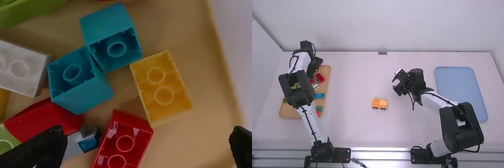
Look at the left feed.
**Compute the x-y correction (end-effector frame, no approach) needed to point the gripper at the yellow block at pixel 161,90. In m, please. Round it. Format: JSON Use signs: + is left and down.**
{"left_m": -0.01, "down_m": -0.01}

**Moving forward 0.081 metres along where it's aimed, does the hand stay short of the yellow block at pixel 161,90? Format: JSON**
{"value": false}

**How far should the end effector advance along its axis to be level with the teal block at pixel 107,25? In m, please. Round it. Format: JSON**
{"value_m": 0.04}

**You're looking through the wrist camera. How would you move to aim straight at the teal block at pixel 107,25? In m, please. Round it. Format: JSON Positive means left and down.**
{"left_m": 0.03, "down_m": -0.05}

